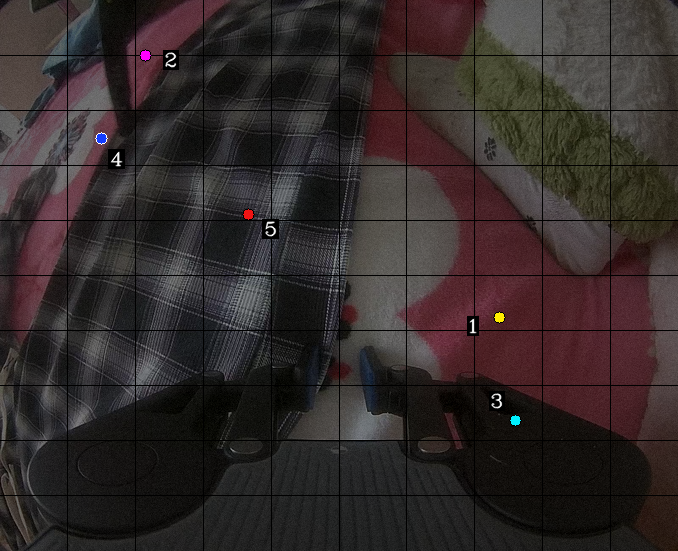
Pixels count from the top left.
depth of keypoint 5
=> 15.8cm
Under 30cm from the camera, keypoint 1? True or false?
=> True
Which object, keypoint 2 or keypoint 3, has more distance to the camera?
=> Keypoint 2
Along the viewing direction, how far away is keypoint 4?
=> 23.1cm
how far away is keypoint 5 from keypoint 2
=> 35.6cm
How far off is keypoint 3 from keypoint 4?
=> 38.3cm
